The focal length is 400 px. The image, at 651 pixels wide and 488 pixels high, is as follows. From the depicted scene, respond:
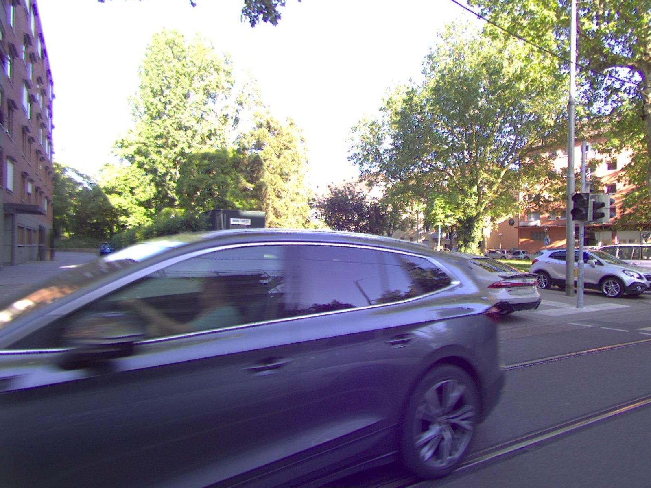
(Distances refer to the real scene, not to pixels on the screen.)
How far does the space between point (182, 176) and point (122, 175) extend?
3463 cm

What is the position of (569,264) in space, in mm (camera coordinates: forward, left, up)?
(13328, -8373, -662)

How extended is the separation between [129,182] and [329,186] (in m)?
42.6

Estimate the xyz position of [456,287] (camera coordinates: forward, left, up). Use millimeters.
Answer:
(2956, -985, -311)

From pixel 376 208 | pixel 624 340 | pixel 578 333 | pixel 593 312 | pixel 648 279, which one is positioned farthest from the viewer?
pixel 376 208

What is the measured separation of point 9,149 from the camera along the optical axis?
24717mm

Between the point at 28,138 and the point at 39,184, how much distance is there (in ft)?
30.6

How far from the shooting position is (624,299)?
1194 cm

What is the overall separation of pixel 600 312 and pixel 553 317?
6.07ft

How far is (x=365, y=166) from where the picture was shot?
49.6m

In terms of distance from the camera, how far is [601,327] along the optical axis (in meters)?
7.45

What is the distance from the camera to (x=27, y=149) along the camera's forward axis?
32395mm

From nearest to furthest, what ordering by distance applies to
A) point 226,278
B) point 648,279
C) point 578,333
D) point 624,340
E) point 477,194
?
point 226,278
point 624,340
point 578,333
point 648,279
point 477,194

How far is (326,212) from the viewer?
54.2m

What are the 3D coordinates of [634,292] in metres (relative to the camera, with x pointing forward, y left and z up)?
(12.99, -10.39, -1.58)

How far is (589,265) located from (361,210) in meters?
37.5

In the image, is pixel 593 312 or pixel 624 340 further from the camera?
pixel 593 312

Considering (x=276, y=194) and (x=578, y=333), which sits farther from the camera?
(x=276, y=194)

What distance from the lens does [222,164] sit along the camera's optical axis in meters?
40.1

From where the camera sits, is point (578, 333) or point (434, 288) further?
point (578, 333)

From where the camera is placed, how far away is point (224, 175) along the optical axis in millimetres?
39522

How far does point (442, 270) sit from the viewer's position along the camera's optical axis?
3015 millimetres

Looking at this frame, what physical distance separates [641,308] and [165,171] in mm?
55591
